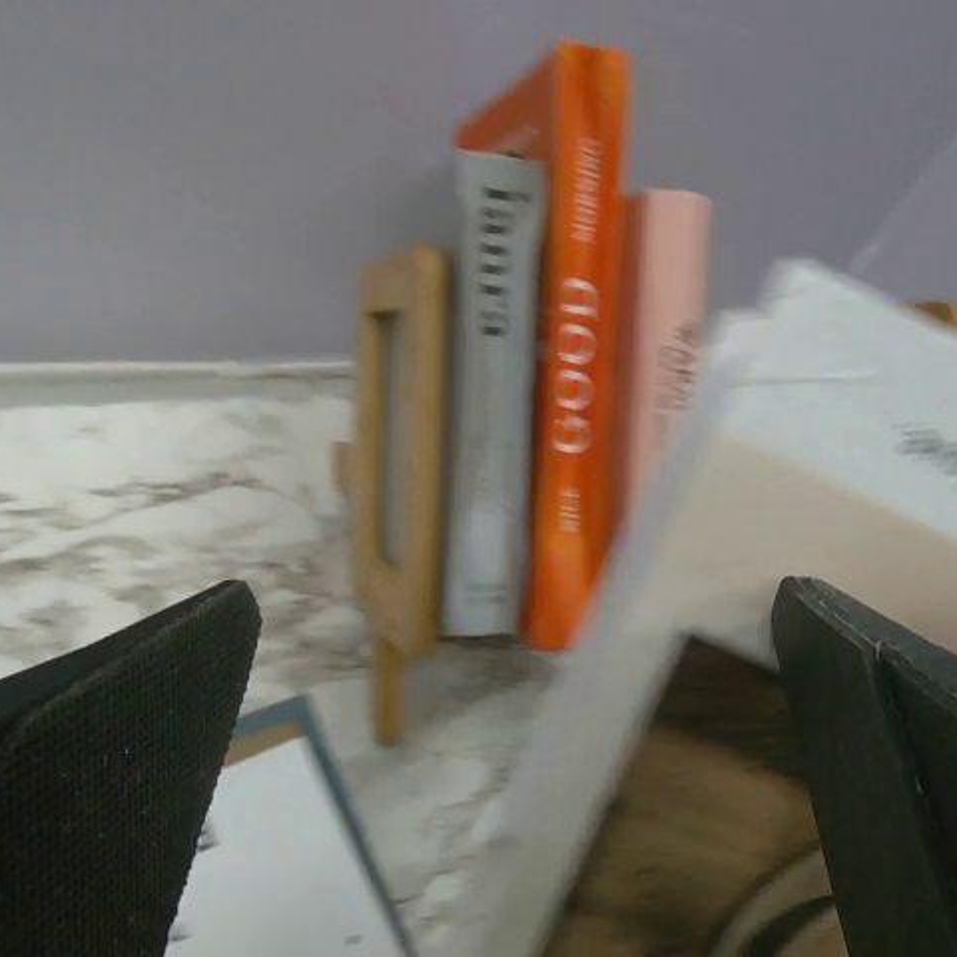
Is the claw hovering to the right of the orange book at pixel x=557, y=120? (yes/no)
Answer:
No.
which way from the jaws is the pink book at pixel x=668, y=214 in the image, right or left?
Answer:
Right.
